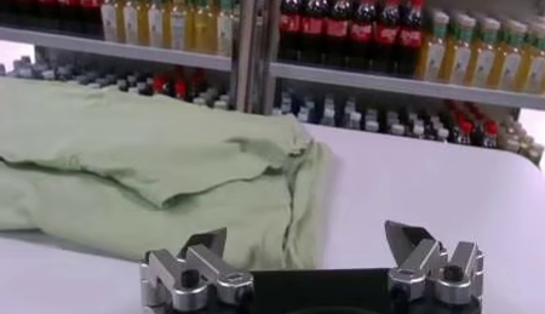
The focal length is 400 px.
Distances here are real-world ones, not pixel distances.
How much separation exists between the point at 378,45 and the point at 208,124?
2.674 ft

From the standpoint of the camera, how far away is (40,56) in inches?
63.01

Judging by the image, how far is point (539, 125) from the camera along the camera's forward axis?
1523mm

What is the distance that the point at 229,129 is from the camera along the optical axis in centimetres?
47.5

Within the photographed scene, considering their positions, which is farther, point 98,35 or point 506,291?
point 98,35

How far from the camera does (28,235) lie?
0.277 meters

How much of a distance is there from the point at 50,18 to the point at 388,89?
3.496ft

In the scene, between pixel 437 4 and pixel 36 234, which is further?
pixel 437 4

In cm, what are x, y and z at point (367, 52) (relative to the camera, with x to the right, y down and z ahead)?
(28.2, -30.7, 116.2)

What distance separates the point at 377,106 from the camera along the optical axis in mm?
1406

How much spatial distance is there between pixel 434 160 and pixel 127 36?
42.80 inches

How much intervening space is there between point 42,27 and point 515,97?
1.448 m

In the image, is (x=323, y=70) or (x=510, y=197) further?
(x=323, y=70)

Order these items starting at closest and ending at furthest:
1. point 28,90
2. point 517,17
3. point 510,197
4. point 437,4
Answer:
point 510,197 → point 28,90 → point 517,17 → point 437,4

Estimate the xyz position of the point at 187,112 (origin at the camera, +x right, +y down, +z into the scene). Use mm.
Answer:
(-107, -57, 517)

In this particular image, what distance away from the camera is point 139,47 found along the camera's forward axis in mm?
1236

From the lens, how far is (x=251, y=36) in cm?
108.5

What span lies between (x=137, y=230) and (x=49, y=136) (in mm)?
203

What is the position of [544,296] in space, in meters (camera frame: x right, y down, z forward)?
(0.182, 0.093, 0.257)

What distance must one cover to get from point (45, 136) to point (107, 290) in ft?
0.809

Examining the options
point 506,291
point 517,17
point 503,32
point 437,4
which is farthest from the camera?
point 437,4

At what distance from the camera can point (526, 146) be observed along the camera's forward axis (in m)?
1.183

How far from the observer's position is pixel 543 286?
26.5 centimetres
